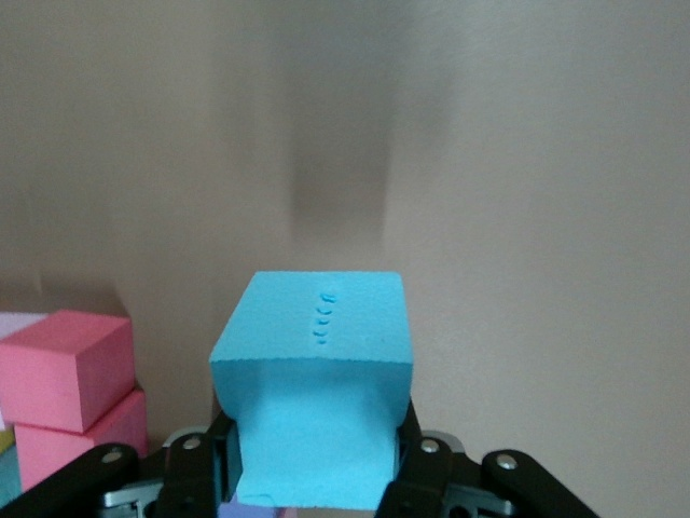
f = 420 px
From where this photo was taken, how far away is pixel (x=362, y=359)? (Unit: inches) Round it. Use a full sentence.
The distance from the camera to pixel (x=362, y=359) is 5 inches.
How long would a straight line from the light blue block seen at (x=313, y=366) to pixel (x=377, y=469) be? (Unit: inches) Round it. Use a full sentence.
A straight line from the light blue block seen at (x=313, y=366) to pixel (x=377, y=469) would be 2 inches long.
depth from camera for pixel (x=377, y=469)
(Unit: inches) Round it. Use a full sentence.
Measured from the camera, pixel (x=377, y=469) is 5 inches away.
